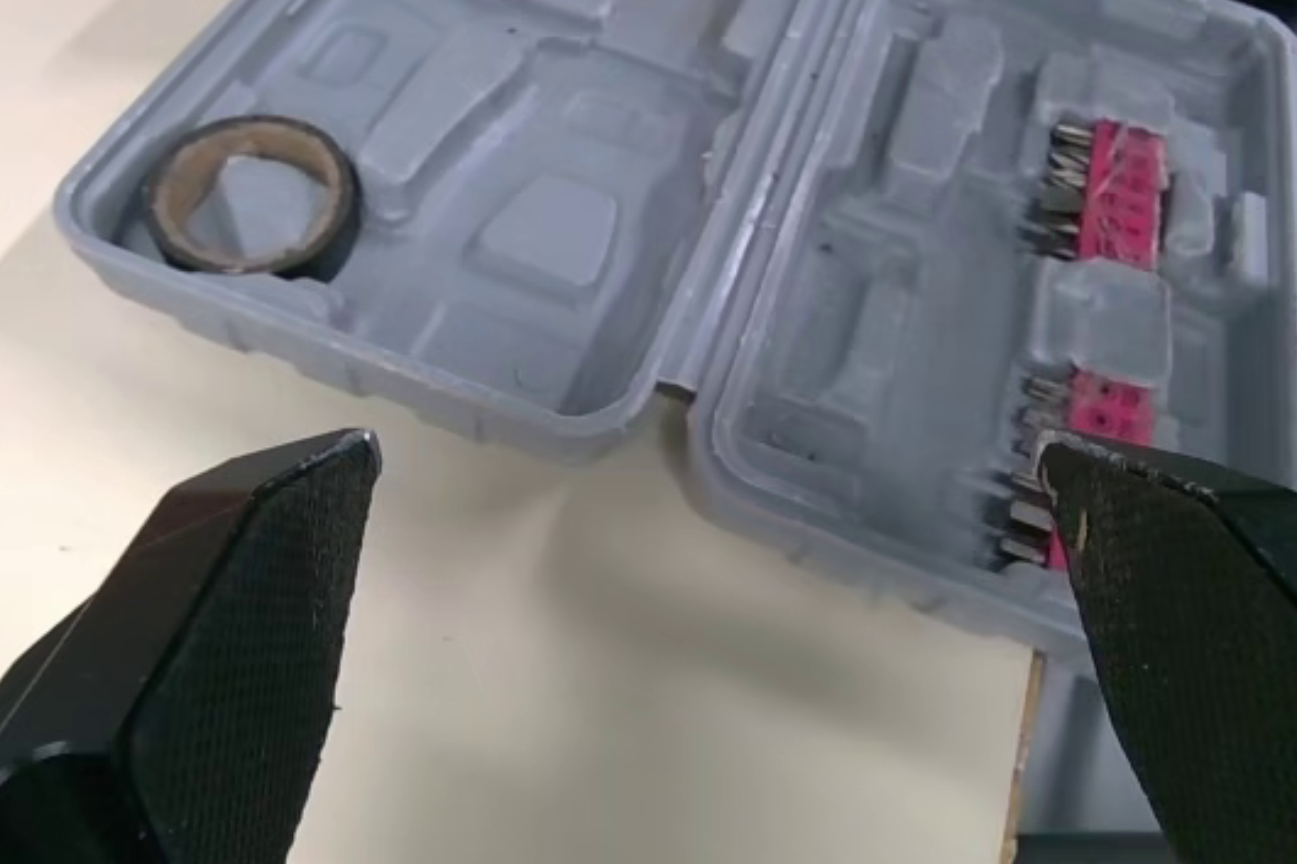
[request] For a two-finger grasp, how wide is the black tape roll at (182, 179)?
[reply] 4.4 centimetres
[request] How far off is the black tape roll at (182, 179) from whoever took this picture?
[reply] 20.1 centimetres
